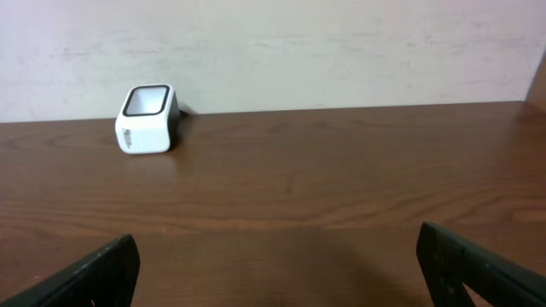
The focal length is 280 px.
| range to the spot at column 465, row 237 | 0.297 m |
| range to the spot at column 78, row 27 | 0.526 m |
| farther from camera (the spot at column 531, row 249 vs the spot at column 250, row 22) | the spot at column 250, row 22 |
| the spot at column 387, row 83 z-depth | 0.566 m |
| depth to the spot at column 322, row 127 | 0.533 m |
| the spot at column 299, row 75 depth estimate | 0.563 m |
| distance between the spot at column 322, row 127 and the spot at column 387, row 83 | 0.172 m |
